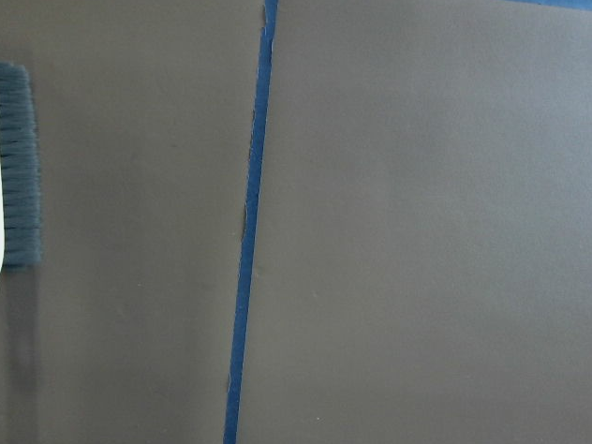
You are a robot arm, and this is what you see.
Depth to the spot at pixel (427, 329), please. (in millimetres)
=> 343 mm
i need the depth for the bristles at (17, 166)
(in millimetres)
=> 319 mm
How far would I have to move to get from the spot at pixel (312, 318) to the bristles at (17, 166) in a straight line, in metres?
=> 0.249 m
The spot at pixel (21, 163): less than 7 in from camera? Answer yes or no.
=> No
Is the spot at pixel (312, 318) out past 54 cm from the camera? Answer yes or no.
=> No
